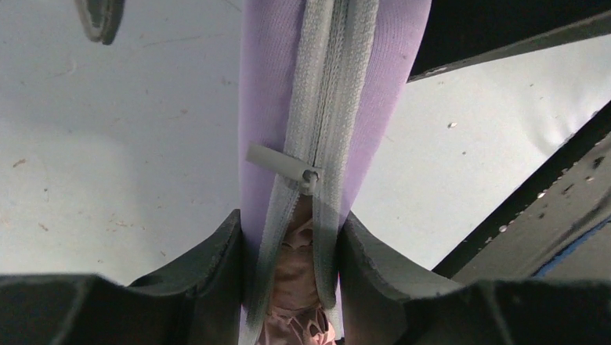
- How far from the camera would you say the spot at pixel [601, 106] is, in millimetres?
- around 204 millimetres
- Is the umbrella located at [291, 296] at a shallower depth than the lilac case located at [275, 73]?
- no
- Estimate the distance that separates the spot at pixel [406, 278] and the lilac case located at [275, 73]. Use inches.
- around 2.2 inches
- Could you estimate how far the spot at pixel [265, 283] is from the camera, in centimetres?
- around 10.3 centimetres
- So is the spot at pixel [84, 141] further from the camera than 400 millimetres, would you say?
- no
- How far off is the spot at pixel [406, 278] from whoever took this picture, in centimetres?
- around 7.5 centimetres
